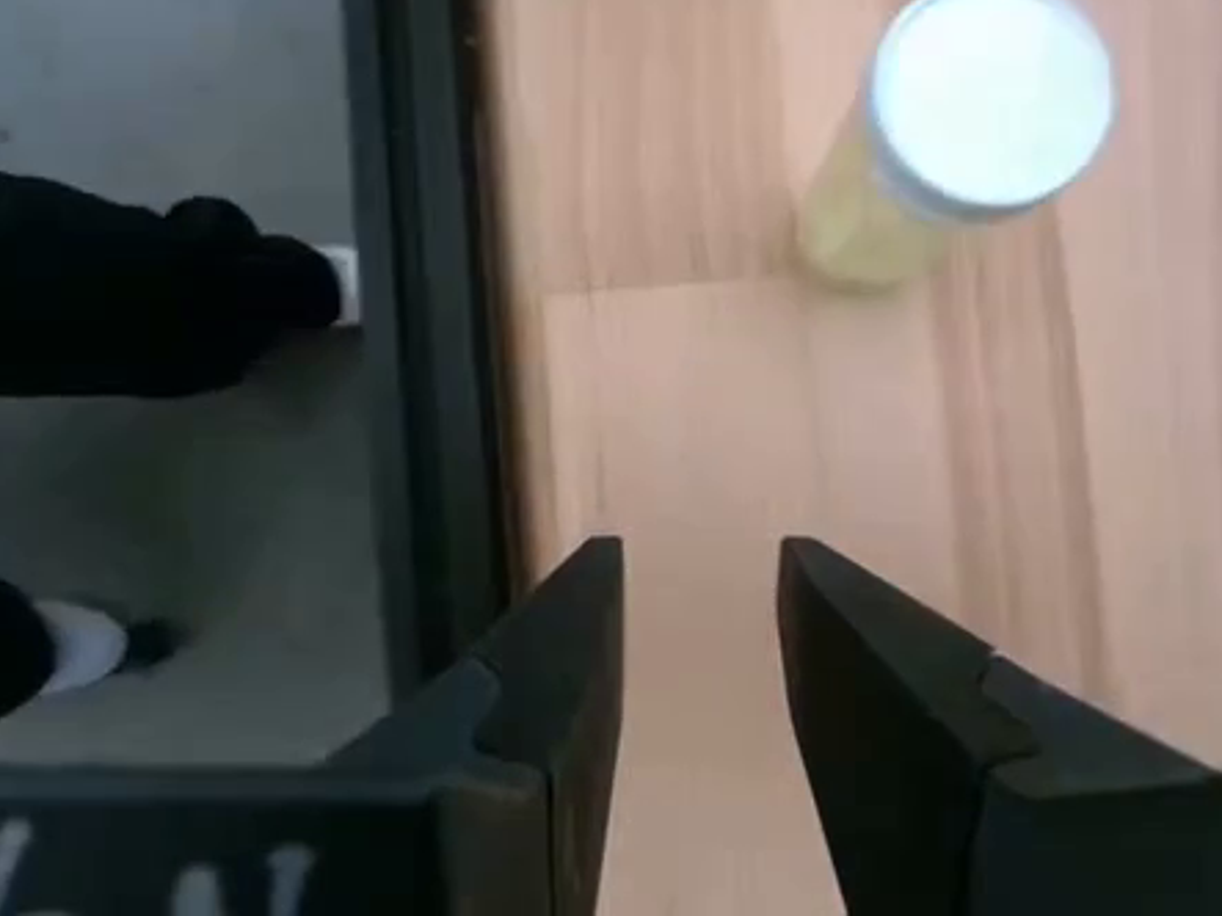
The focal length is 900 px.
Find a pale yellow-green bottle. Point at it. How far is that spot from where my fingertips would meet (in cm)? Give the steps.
Where the fingertips would meet: pixel (716, 572), depth ≈ 10.9 cm
Pale yellow-green bottle: pixel (980, 114), depth ≈ 9.7 cm
Forward = object depth - fingertip depth = 9.7 - 10.9 = -1.2 cm
Right of the fingertips ≈ 2.8 cm
Down from the fingertips ≈ -5.2 cm
Straight-line distance = sqrt(forward^2 + right^2 + down^2) = sqrt((-1.2)^2 + 2.8^2 + (-5.2)^2) = 6.0 cm
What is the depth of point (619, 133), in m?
0.162
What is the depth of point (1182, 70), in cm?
16.0
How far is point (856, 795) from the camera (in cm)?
8.1
